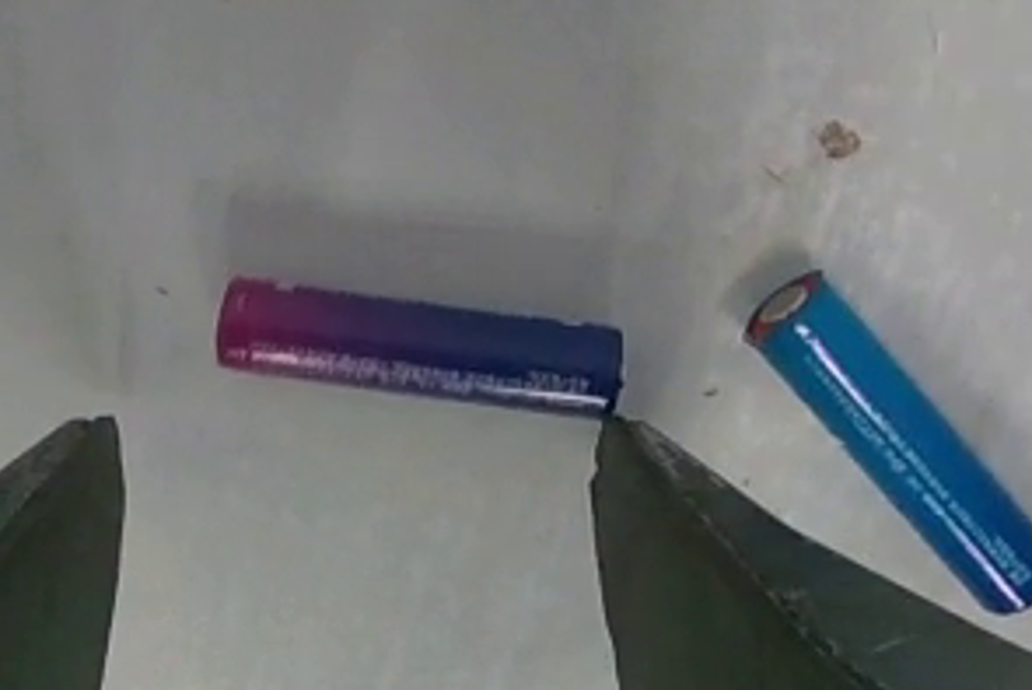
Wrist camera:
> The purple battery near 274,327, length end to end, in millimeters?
I make the purple battery near 274,327 about 43 mm.
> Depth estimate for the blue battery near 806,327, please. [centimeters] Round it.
Looks like 14 cm.
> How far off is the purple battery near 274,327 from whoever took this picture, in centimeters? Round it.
It's about 14 cm away.
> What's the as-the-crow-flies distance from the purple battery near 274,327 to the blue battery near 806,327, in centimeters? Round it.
Just about 5 cm.
